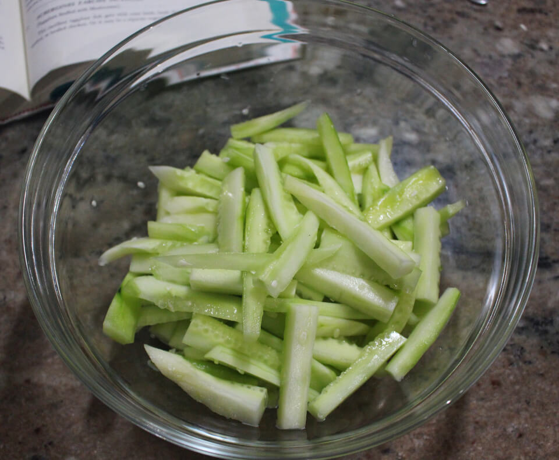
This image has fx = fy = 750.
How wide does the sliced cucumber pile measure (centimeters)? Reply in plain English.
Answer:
Approximately 17.8cm.
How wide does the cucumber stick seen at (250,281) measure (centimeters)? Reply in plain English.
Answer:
Approximately 1.4cm.
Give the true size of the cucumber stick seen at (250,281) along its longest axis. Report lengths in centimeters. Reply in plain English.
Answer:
It's about 7.1cm long.
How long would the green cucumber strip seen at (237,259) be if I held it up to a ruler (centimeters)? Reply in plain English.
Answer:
close to 8.0cm
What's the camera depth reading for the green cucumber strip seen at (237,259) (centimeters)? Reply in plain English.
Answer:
It's about 33.3cm away.
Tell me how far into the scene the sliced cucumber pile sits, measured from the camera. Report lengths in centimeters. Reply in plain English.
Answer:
32.9cm, roughly.
